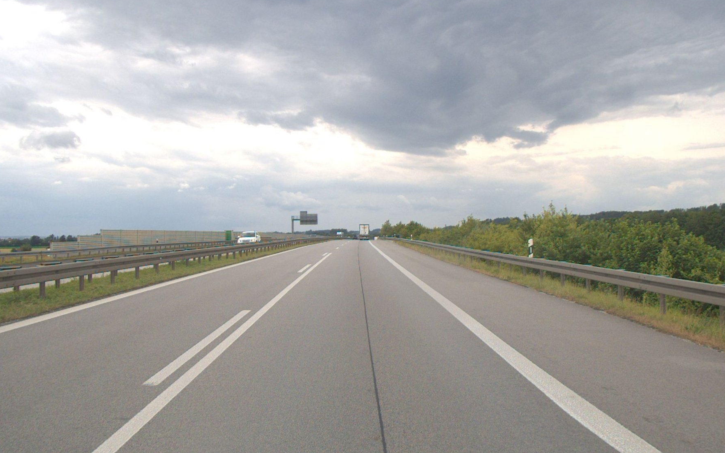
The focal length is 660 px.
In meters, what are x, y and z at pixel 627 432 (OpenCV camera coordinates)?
(2.06, 1.53, 5.12)

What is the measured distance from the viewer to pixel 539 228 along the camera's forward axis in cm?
2895

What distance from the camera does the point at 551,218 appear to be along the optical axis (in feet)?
96.1

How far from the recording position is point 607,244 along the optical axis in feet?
87.4

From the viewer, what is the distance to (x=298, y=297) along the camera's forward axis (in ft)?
49.4

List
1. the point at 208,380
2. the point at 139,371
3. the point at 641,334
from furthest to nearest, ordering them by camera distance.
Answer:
the point at 641,334, the point at 139,371, the point at 208,380

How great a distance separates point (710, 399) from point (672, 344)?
10.3 ft

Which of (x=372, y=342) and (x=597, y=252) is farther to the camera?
(x=597, y=252)

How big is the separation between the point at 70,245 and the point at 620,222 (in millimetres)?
44145

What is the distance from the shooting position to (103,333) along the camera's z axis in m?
9.74

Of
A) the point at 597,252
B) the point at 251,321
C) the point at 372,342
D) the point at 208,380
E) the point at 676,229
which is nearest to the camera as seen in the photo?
the point at 208,380

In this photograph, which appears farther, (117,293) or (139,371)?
(117,293)

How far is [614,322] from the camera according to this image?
37.5 feet

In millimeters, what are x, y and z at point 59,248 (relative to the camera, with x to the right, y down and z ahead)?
(-23882, 1631, 52135)

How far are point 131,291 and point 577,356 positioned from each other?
39.1ft

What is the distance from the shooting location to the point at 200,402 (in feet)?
19.7

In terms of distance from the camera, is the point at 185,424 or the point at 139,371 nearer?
the point at 185,424

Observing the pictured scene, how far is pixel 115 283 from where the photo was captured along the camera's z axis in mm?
17846

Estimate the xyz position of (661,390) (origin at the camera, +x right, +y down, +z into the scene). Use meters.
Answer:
(2.95, 1.54, 6.51)

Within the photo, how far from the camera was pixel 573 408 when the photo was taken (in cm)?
590

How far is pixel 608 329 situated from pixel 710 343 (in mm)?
1703

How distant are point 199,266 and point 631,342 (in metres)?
19.6

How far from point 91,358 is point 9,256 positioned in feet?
132
